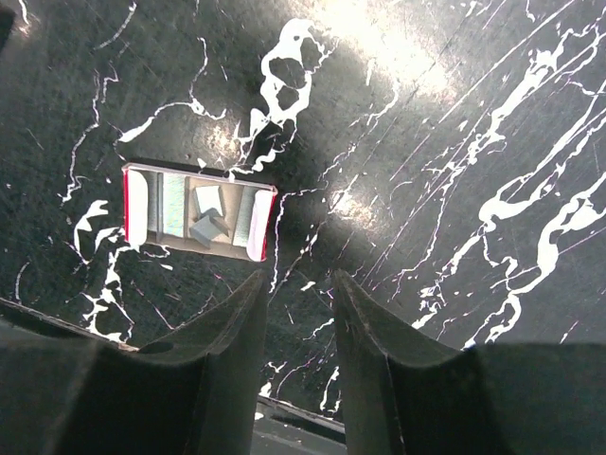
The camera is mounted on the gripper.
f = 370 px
The point at (270, 260) and the point at (555, 413) differ in depth, and the closer of them is the point at (555, 413).
Seen from the camera, the point at (216, 427) lies at a depth of 64 millimetres.
The straight-line distance between the point at (98, 252) and the point at (180, 338) is 140 millimetres.
Comparing the point at (98, 252) and the point at (427, 16), the more distant object is the point at (98, 252).
The z-distance from the camera to the point at (180, 338) is 80 millimetres.
The point at (211, 239) is at a depth of 186 millimetres.
The Euclidean distance from the point at (555, 413) to the point at (270, 260) measures 176 millimetres.
